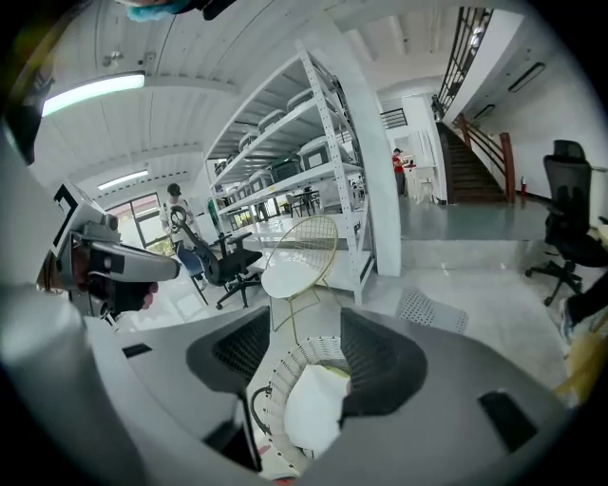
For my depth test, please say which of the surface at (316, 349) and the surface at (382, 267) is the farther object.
The surface at (382, 267).
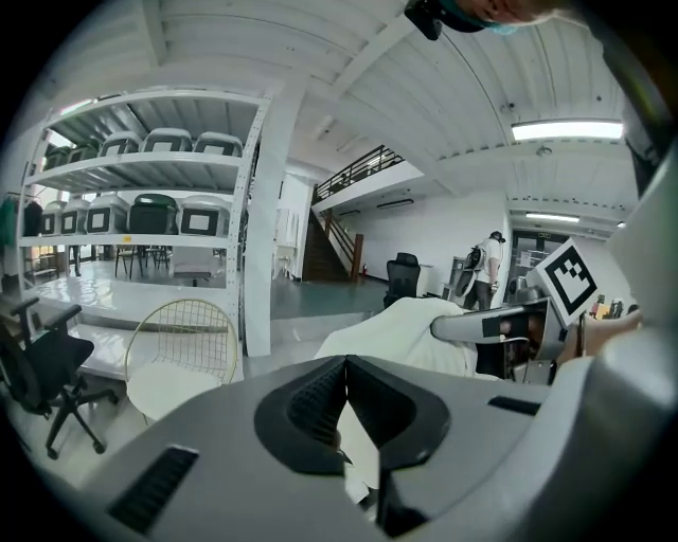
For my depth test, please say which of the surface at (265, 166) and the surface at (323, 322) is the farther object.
The surface at (323, 322).
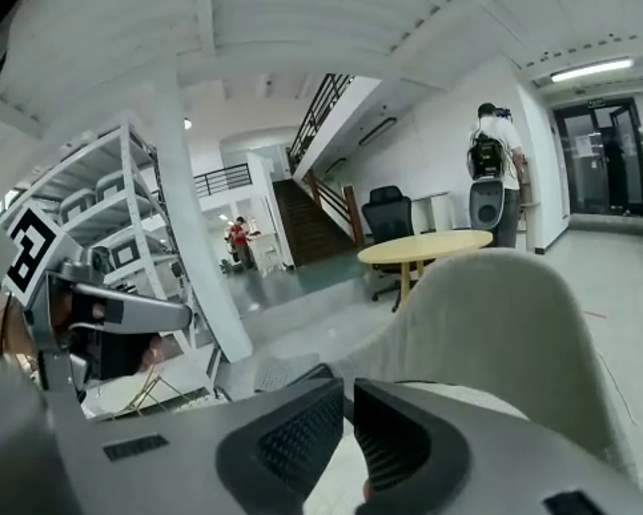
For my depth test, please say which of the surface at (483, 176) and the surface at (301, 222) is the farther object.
The surface at (301, 222).
